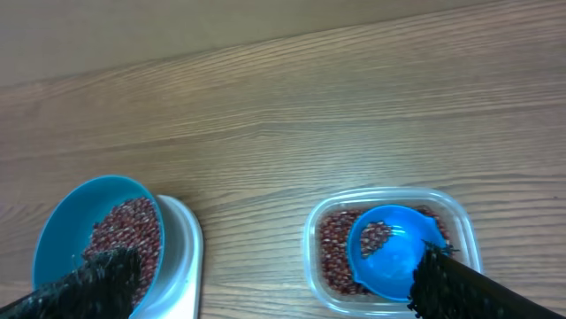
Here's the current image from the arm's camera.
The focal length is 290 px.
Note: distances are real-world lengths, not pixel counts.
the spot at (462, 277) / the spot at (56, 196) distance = 23.1 inches
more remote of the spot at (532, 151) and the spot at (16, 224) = The spot at (16, 224)
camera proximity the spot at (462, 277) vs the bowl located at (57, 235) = The spot at (462, 277)
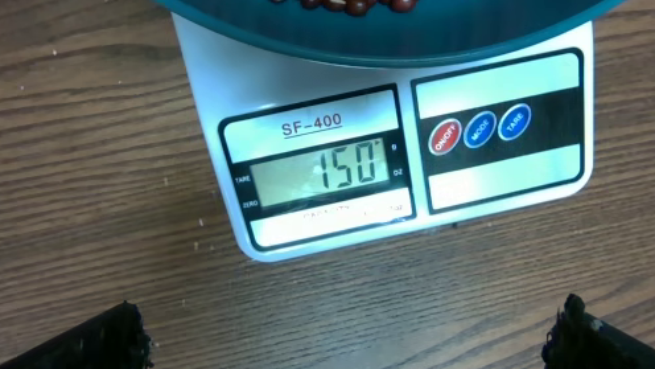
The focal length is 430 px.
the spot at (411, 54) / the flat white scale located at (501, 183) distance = 4.4 inches
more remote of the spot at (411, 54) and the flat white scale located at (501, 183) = The flat white scale located at (501, 183)
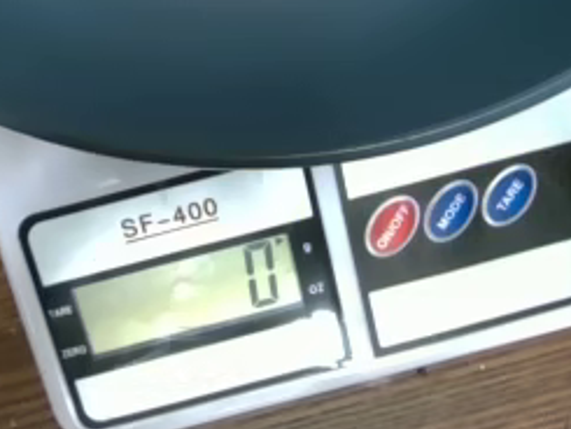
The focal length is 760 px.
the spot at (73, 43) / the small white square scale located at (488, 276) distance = 4.6 inches
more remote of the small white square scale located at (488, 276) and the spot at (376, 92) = The small white square scale located at (488, 276)
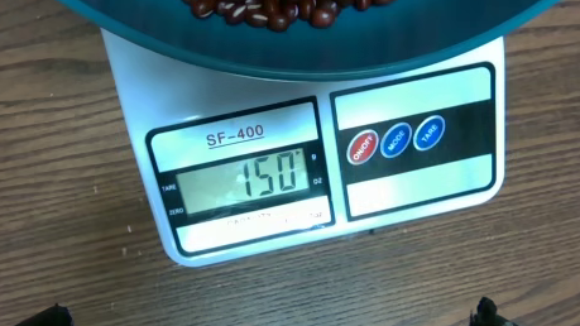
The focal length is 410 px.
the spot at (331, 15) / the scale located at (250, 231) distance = 3.6 inches
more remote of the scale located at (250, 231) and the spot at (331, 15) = The scale located at (250, 231)
